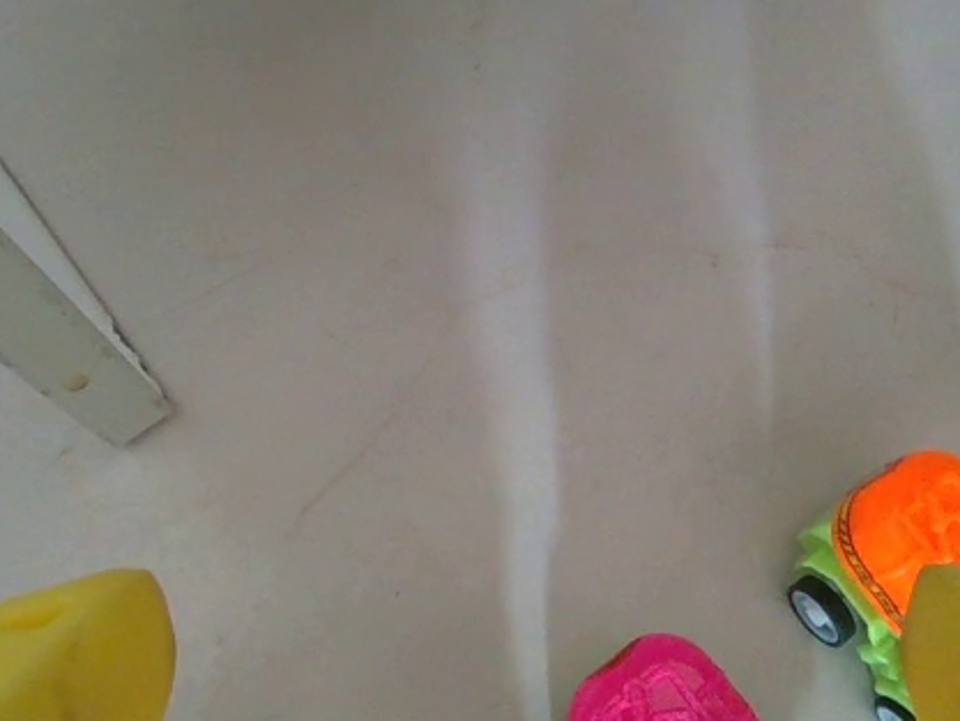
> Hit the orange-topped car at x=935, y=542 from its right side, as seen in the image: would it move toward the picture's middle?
yes
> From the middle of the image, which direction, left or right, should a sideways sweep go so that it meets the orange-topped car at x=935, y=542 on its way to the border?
right
